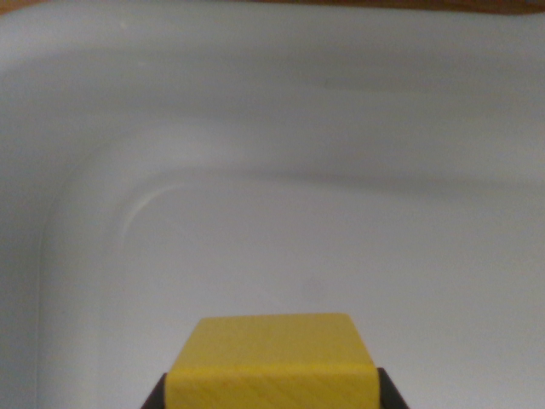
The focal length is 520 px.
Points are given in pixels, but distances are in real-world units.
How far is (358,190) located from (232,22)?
5.36 inches

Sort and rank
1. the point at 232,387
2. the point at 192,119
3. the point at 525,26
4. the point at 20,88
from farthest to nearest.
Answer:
the point at 192,119, the point at 20,88, the point at 525,26, the point at 232,387

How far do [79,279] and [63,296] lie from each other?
0.043 ft

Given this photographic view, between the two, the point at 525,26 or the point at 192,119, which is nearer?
the point at 525,26

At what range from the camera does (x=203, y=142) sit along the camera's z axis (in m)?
0.283

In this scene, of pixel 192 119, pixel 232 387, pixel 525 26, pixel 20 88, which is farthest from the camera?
pixel 192 119

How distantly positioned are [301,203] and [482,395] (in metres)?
0.147

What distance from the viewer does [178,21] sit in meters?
0.174

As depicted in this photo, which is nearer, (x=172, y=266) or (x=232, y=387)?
(x=232, y=387)

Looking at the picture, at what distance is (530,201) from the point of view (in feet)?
0.932

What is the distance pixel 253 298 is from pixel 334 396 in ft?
0.600

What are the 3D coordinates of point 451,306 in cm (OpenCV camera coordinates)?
(9.7, 5.3, 28.8)

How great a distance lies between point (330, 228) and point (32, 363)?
176 millimetres

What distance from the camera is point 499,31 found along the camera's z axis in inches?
6.61

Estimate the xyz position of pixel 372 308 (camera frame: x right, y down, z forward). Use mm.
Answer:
(53, 54, 289)

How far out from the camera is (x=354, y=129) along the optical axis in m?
0.281

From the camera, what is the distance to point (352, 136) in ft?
0.925

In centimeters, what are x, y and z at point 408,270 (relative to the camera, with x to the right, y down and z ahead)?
(7.3, 3.3, 28.7)

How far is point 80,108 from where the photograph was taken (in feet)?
0.769

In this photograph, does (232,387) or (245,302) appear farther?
(245,302)

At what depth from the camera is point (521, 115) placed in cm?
25.7

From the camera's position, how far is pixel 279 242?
0.287 meters

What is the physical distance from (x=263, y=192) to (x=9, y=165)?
123mm
